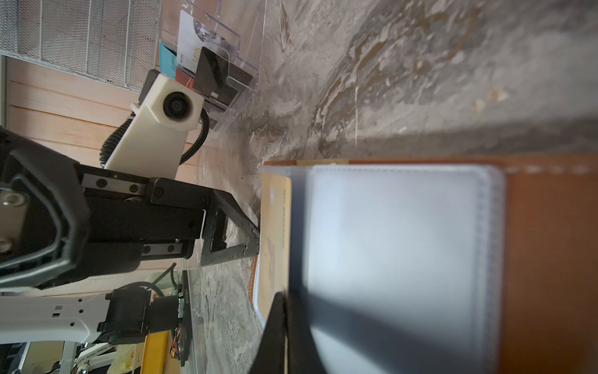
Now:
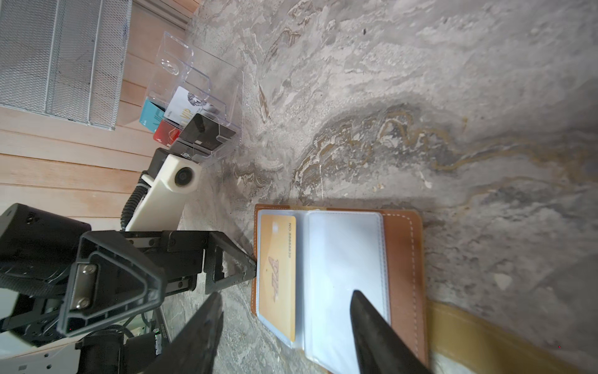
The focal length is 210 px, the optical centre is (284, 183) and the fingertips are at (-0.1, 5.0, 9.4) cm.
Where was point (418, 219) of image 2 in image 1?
out of view
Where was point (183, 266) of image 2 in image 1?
[175, 227]
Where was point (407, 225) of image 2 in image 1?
out of view
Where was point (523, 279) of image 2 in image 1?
out of view
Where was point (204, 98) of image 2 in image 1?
[213, 27]
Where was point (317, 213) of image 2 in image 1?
[329, 169]
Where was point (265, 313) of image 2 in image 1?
[262, 309]
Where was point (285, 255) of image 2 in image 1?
[280, 237]
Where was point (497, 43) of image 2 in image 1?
out of view
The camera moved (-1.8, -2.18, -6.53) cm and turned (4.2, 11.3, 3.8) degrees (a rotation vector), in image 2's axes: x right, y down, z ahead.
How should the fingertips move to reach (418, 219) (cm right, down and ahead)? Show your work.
In image 1: out of view, so can't triangulate
Depth ~ 10.5 cm
Right of the camera = (x - centre x) * depth / focal length = (418 - 284) * 10.5 / 210 = 6.7 cm
Down from the camera = (y - centre y) * depth / focal length = (219 - 183) * 10.5 / 210 = 1.8 cm
Offset = (right, down, depth) - fingertips = (6.7, 1.8, 10.5) - (-0.1, 5.0, 9.4) = (6.8, -3.2, 1.1) cm
Is that point where the fingertips would close? no
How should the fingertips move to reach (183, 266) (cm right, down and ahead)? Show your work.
In image 1: (175, 227)
Lens distortion: small
Corrected for the turn = (175, 227) rotated by (-4.2, -11.3, -3.8) degrees = (117, 261)
Parallax in x = 117 - 183 = -66 px
Pixels from centre = 117 - 284 = -167 px
Depth = (focal length * move right - pixels from centre * move ahead) / parallax = (210 * (-1.8) - (-167) * (-6.53)) / (-66) = (-378 - 1090.51) / (-66) = -1468.51 / (-66) = 22.3 cm
Right of the camera ~ -10.7 cm
Down from the camera ~ 8.3 cm
Offset = (right, down, depth) - fingertips = (-10.7, 8.3, 22.3) - (-0.1, 5.0, 9.4) = (-10.6, 3.3, 12.9) cm
Is that point where the fingertips would close? no
